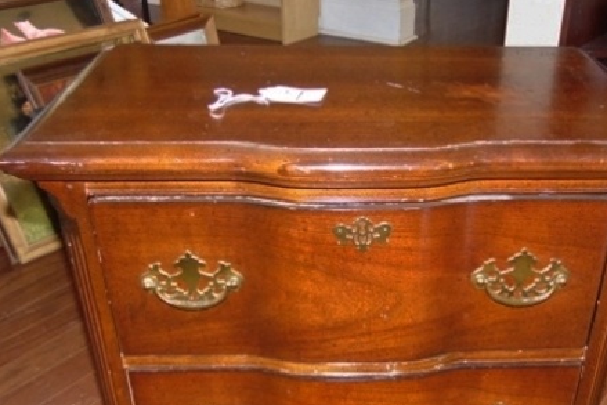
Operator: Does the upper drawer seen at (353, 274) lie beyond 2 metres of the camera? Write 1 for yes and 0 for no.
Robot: 0
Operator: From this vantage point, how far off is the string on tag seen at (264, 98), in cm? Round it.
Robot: Approximately 124 centimetres.
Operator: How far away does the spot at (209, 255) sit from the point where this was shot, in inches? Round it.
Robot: About 47 inches from the camera.
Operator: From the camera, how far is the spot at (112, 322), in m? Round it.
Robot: About 1.23 metres from the camera.
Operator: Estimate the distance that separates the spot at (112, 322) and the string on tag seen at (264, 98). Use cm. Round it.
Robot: Estimated: 29 centimetres.
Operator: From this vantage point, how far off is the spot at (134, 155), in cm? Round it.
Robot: It's about 112 centimetres away.
